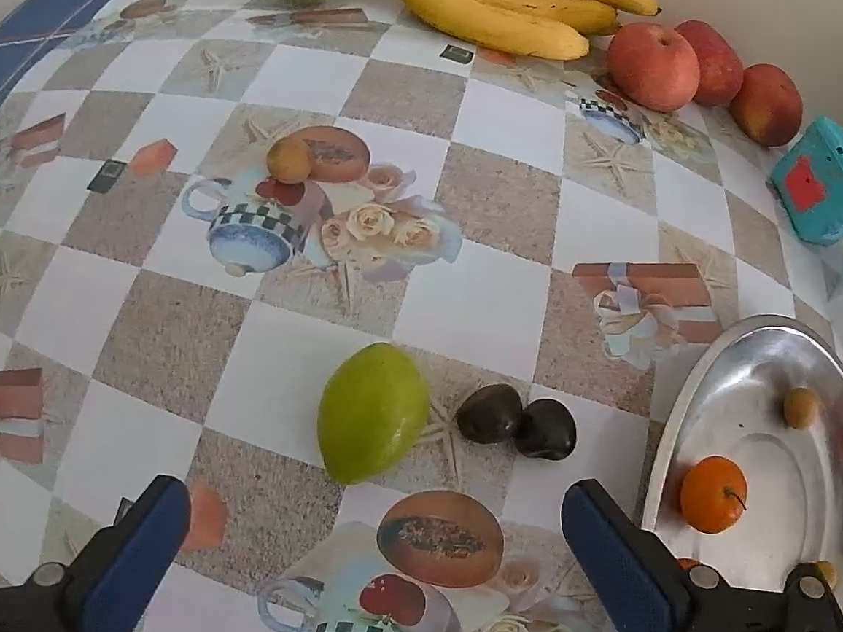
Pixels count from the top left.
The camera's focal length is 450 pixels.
**how wide the green mango-like fruit at (374, 405) is in mm? Format: JSON**
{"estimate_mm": 48}

**Tell me how far it is between the green mango-like fruit at (374, 405) and the orange at (715, 490). I need it in mm. Format: JSON**
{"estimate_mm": 159}

**For this image, determine the depth of the orange at (715, 490). I need it in mm. Format: JSON**
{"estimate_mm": 150}

